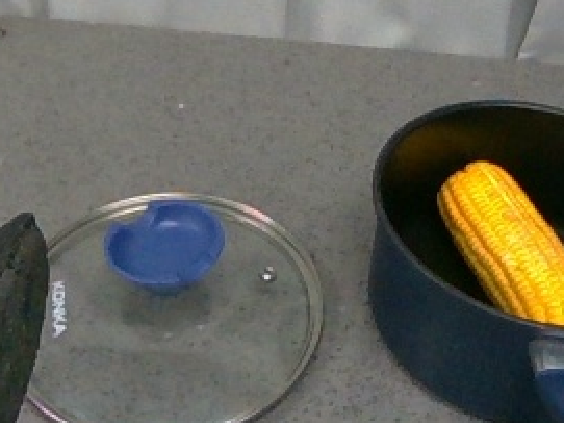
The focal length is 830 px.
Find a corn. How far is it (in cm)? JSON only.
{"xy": [529, 278], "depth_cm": 40.9}
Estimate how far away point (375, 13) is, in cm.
70.4
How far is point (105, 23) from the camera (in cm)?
72.2
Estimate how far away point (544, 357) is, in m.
0.350
